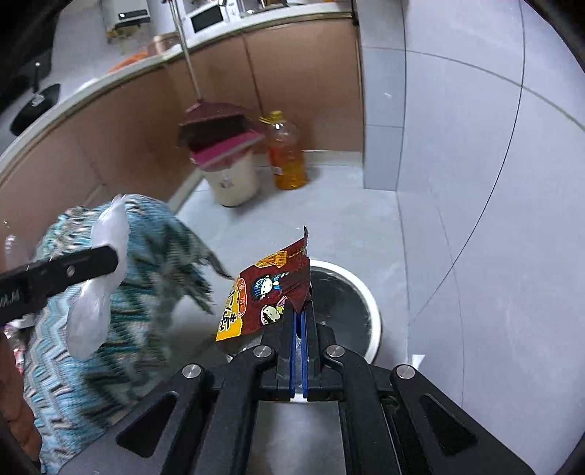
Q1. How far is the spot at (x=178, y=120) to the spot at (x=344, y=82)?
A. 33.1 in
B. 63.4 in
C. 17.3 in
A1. A. 33.1 in

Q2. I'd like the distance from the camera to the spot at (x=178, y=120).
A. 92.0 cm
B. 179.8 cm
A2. A. 92.0 cm

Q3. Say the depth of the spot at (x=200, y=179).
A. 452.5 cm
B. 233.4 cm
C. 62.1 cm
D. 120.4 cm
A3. D. 120.4 cm

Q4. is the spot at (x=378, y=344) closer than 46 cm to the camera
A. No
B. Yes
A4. B. Yes

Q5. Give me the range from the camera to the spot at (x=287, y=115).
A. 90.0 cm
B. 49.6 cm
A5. A. 90.0 cm

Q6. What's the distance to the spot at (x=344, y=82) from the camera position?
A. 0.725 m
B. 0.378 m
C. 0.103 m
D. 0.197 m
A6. A. 0.725 m

